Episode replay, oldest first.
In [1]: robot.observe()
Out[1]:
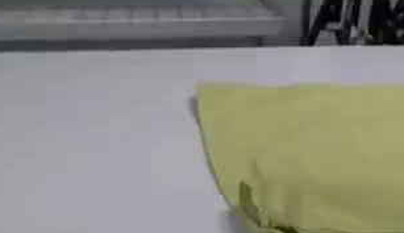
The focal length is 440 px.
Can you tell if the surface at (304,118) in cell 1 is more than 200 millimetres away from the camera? Yes.
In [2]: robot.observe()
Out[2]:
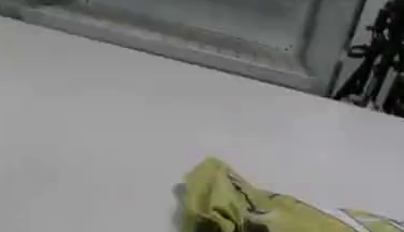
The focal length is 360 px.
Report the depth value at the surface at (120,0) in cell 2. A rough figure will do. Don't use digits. One thousand three hundred ninety-one millimetres.
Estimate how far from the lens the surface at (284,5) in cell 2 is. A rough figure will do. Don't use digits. One thousand three hundred fifty-seven millimetres.
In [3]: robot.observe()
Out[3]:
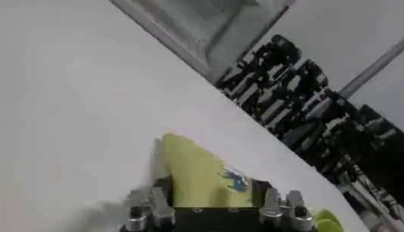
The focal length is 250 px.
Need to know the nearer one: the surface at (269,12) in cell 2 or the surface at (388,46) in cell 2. The surface at (388,46) in cell 2.
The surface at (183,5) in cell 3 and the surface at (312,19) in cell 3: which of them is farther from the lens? The surface at (312,19) in cell 3.
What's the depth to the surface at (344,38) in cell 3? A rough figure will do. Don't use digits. One thousand seven hundred forty-five millimetres.
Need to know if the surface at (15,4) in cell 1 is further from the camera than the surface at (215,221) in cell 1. Yes.
